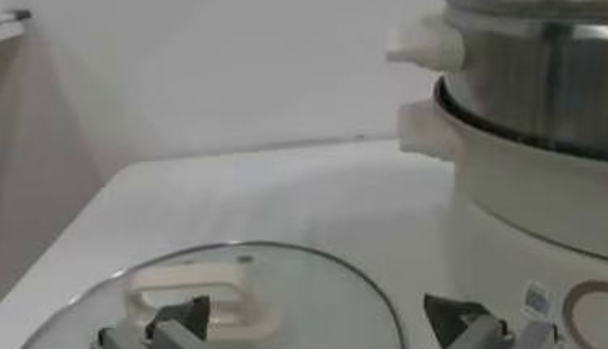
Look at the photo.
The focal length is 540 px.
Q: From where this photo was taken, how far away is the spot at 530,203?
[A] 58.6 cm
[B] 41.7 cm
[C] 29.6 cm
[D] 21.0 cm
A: C
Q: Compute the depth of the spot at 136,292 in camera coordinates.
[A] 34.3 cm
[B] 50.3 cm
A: A
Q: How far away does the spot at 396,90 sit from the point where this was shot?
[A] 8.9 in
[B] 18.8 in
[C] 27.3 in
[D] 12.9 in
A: C
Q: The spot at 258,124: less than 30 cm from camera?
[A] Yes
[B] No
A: B
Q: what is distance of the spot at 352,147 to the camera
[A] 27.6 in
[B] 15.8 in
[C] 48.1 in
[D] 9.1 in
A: A
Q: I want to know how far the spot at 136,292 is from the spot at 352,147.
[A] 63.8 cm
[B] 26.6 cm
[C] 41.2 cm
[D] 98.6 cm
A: C
